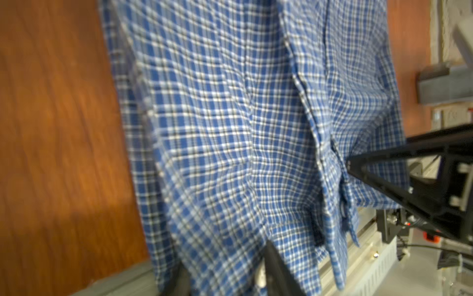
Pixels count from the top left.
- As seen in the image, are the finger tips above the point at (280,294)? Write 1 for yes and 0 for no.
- 1.
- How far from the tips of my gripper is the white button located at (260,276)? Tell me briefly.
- Estimated at 1.9 cm.
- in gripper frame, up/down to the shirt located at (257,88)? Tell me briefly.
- About 7.5 cm up.
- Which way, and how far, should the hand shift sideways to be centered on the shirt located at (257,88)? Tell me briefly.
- Roughly 1.6 cm right.
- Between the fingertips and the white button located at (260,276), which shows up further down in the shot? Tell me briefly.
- The white button located at (260,276) is further down in the shot.
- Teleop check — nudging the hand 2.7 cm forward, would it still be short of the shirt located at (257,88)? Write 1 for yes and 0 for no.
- 1
